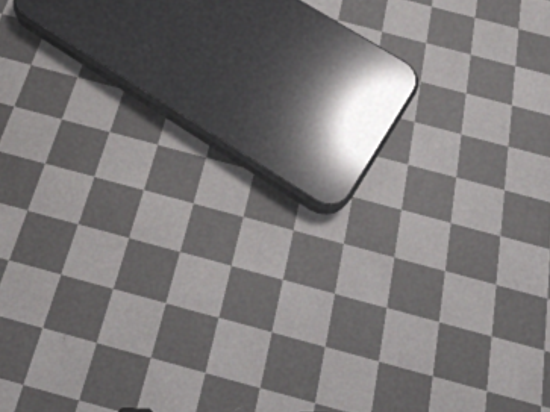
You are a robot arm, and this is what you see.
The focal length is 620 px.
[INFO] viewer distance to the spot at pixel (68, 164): 213 millimeters.
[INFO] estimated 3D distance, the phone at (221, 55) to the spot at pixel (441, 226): 102 millimeters.
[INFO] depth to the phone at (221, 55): 230 millimeters.
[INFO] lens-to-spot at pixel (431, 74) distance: 253 millimeters.
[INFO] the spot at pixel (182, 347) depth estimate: 202 millimeters.
